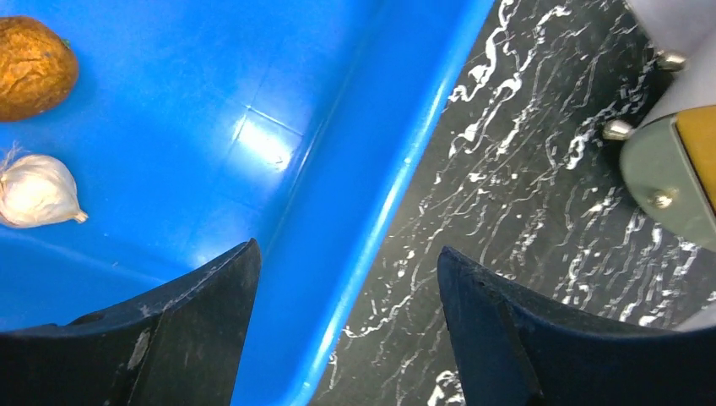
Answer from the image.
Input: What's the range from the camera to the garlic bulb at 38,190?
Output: About 22.4 cm
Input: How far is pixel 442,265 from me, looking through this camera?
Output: About 14.0 cm
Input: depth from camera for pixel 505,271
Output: About 43.1 cm
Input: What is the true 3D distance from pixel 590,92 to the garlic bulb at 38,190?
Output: About 54.1 cm
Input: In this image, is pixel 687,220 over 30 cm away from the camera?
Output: Yes
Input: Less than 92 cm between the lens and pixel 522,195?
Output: Yes
